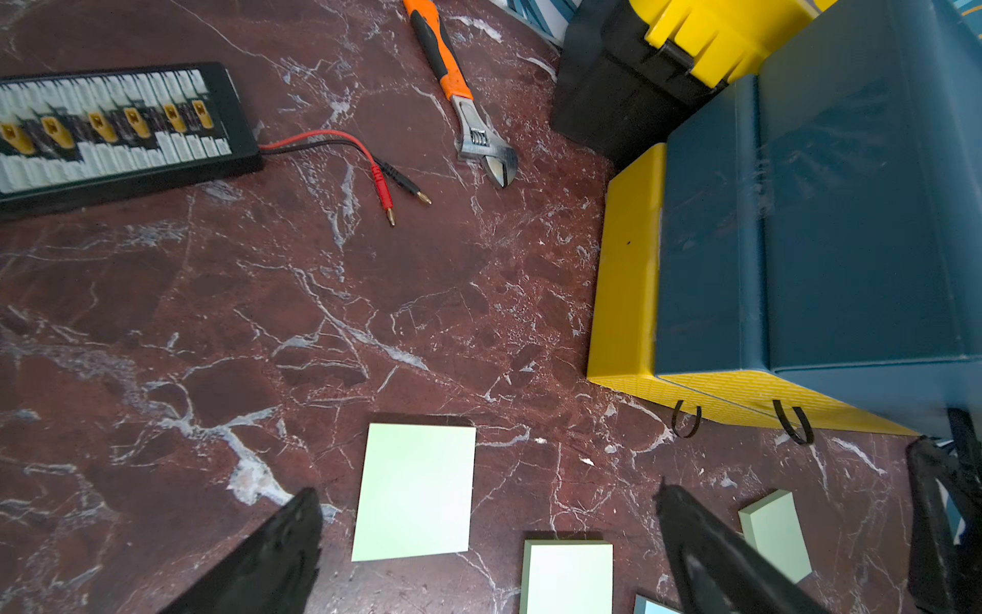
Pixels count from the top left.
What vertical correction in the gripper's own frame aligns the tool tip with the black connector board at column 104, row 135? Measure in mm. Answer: Up by 81 millimeters.
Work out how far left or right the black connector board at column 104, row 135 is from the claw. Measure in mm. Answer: Left by 226 millimeters.
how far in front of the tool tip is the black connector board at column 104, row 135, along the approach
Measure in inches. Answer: ~6.3 inches.
